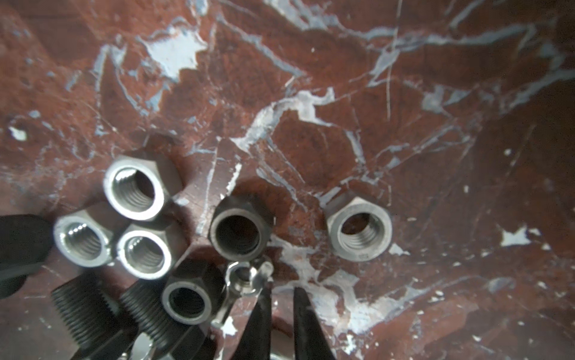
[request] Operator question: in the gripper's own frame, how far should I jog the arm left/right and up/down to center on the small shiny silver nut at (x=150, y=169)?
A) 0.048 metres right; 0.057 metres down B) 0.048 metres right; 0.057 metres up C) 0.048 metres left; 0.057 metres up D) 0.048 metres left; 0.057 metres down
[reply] C
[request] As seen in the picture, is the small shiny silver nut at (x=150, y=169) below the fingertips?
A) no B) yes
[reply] A
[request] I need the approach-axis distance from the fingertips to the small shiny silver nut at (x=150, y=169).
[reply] 0.010 metres
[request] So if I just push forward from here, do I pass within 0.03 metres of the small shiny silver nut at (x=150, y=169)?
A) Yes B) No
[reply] B
